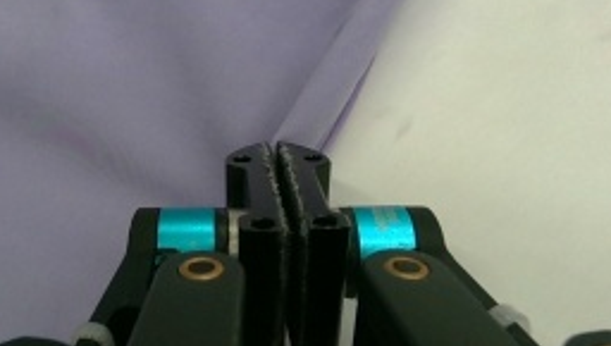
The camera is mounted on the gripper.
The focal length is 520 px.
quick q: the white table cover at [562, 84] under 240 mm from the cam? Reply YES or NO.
YES

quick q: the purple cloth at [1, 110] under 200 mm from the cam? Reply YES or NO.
YES

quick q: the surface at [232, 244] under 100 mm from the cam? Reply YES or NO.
YES

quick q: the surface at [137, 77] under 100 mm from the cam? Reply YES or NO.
NO

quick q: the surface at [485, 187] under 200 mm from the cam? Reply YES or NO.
YES

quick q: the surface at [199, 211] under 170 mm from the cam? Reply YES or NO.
YES

